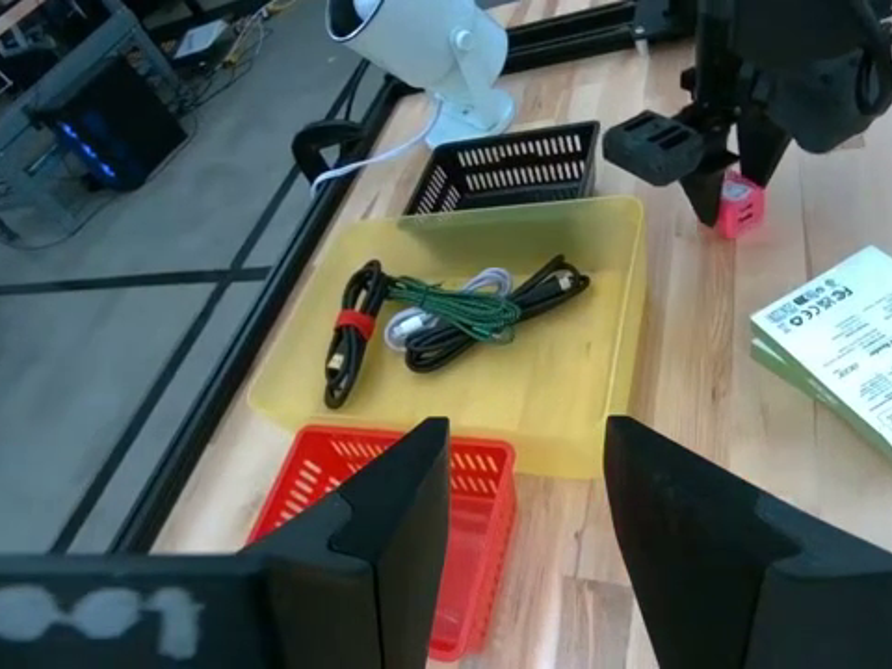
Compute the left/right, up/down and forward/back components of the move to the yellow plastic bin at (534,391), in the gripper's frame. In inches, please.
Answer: Shift 1.1 in right, 4.7 in down and 11.0 in forward.
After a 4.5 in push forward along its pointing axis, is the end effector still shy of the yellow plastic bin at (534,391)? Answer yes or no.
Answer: Yes
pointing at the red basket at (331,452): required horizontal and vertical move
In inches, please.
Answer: Roughly 4.2 in left and 5.8 in down.
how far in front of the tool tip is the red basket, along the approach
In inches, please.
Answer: 9.8 in or so.
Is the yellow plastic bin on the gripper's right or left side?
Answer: Going by the photo, right.
